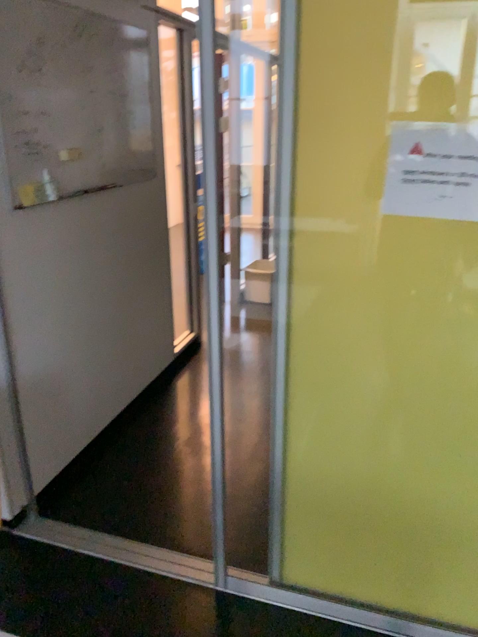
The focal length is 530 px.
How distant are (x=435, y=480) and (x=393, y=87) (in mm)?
1120

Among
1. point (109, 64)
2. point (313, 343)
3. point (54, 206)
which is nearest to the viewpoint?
point (313, 343)

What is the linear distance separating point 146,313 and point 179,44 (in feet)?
5.21

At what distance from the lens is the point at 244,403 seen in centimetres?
315

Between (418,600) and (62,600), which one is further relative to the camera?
(62,600)

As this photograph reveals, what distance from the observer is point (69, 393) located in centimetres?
247

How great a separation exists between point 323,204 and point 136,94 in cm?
173

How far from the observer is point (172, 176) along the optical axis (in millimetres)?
3328

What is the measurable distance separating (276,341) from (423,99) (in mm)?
759

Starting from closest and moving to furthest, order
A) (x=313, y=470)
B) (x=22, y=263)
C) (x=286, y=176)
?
(x=286, y=176) → (x=313, y=470) → (x=22, y=263)

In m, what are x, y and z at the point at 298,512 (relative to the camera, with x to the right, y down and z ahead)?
(0.20, 0.68, 1.79)

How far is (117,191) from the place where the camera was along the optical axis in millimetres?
2697

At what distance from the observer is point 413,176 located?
1.33 meters

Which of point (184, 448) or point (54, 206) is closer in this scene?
point (54, 206)

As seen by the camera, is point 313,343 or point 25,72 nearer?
point 313,343

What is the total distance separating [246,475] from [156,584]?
0.72 meters

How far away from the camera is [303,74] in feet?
4.41

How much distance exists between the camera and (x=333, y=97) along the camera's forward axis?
1342 mm

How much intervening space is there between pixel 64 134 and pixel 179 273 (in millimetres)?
1532

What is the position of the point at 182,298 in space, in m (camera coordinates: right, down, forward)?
(-0.39, -0.09, 3.69)

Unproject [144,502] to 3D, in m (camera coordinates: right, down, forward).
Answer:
(-0.41, 0.85, 2.36)

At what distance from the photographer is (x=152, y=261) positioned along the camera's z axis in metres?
3.18

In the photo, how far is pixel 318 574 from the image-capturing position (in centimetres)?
186
